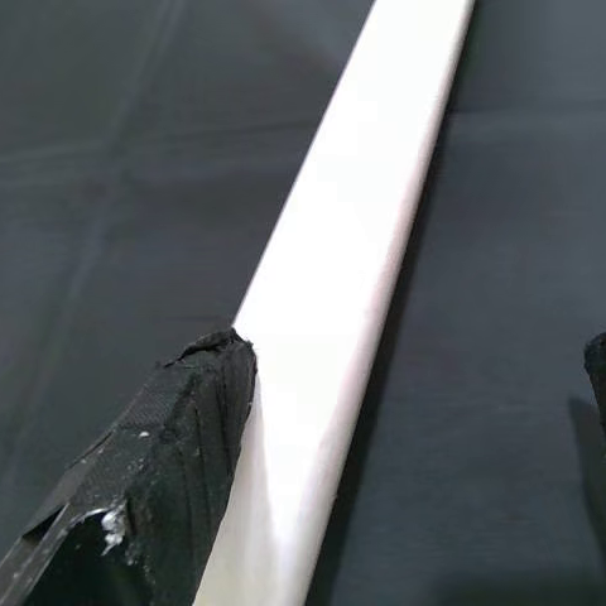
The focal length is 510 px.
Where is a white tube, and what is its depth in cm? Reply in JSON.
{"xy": [311, 316], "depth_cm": 11.2}
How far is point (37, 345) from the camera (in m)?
0.152
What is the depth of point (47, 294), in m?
0.160
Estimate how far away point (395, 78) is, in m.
0.140
